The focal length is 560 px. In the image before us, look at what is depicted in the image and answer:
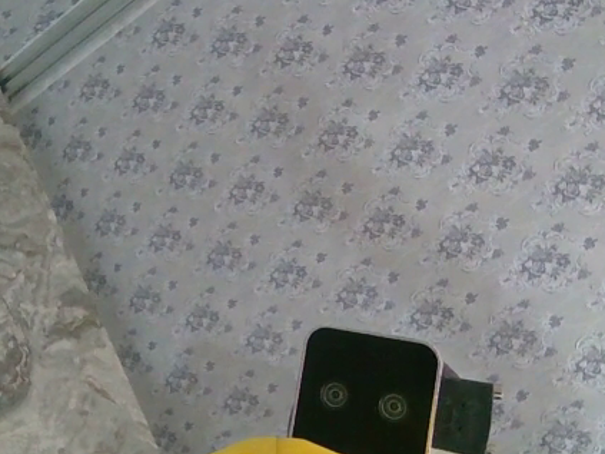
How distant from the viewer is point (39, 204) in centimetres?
68.4

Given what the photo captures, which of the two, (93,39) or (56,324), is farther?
(93,39)

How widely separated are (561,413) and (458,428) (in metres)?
0.49

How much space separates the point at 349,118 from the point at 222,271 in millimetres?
234

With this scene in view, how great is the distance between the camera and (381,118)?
65.2cm

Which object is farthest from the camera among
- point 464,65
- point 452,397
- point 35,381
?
point 464,65

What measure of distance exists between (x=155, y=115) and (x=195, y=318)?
10.35 inches

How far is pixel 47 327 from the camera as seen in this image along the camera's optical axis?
597mm

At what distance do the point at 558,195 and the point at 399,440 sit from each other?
20.52 inches

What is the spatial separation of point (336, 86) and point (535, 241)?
274mm

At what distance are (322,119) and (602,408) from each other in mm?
425

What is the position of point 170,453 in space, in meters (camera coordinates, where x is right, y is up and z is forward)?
(-0.168, -0.289, 0.691)

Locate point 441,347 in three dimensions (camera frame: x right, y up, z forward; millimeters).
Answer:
(152, -133, 625)

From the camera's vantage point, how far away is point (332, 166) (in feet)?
2.14

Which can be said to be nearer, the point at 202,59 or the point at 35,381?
the point at 35,381

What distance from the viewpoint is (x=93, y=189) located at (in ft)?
2.39

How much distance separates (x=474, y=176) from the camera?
2.053 ft

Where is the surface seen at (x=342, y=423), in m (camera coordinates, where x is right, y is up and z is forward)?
(0.011, -0.053, 0.151)

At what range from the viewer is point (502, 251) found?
61.5 centimetres

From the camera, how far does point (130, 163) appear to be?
28.22 inches

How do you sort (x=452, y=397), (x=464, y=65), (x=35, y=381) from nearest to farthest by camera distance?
(x=452, y=397)
(x=35, y=381)
(x=464, y=65)

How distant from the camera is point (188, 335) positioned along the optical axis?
2.256 feet
